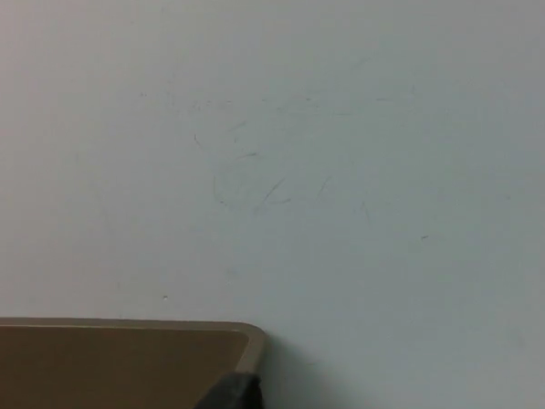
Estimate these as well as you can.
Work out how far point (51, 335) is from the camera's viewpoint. About 71.3 cm
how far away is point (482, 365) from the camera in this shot About 66.8 cm
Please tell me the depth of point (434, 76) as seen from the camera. About 57.8 cm
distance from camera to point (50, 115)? About 64.9 cm
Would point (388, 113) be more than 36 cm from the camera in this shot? Yes
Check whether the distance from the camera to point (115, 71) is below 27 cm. No
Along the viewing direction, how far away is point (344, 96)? About 59.7 cm
